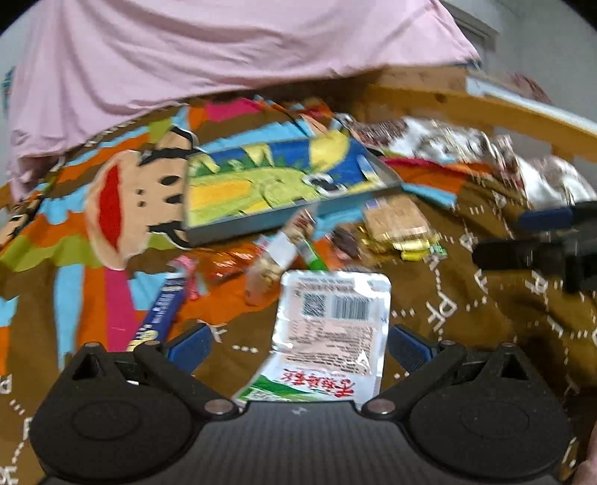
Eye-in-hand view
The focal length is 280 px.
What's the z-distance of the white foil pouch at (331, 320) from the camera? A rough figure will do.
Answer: 24cm
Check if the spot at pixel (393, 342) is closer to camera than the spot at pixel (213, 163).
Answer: yes
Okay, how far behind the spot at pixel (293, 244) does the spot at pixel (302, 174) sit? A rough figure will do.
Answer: 21cm
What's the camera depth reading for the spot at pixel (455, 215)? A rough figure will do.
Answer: 35cm
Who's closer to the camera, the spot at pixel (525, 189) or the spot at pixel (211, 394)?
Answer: the spot at pixel (211, 394)
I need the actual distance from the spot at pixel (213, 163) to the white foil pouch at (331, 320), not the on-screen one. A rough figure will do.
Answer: 44cm
